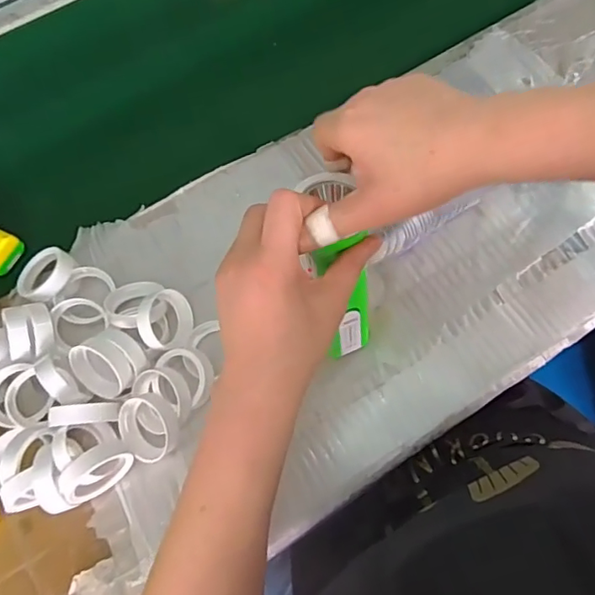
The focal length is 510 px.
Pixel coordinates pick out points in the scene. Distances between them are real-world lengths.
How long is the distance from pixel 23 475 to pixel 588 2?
0.723 meters

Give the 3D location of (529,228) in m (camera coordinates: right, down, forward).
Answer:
(0.224, -0.066, 0.472)

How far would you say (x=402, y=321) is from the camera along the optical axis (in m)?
0.458

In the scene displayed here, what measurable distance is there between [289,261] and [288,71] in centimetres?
64.9

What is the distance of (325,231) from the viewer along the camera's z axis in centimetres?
30.5

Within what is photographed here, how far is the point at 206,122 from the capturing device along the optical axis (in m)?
0.858

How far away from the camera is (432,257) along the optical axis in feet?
1.576

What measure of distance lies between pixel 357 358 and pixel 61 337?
0.267 m

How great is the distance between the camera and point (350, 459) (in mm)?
425

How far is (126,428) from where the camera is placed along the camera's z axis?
453 mm

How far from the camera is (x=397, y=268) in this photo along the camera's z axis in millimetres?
482

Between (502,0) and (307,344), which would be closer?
(307,344)

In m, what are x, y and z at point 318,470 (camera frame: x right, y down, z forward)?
(0.019, 0.138, 0.425)

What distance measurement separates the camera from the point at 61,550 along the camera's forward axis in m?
0.437

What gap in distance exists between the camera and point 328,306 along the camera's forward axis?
1.059ft

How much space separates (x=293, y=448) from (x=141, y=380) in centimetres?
14.3

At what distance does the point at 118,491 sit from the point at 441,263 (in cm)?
33.9

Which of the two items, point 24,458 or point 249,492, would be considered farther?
point 24,458

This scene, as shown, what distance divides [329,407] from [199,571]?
16.7 cm

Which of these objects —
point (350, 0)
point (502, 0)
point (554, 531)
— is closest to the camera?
point (554, 531)

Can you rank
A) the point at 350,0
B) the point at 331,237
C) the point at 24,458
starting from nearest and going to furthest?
the point at 331,237, the point at 24,458, the point at 350,0

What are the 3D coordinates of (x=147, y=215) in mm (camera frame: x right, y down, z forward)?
(-151, -85, 541)

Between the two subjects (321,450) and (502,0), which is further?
(502,0)
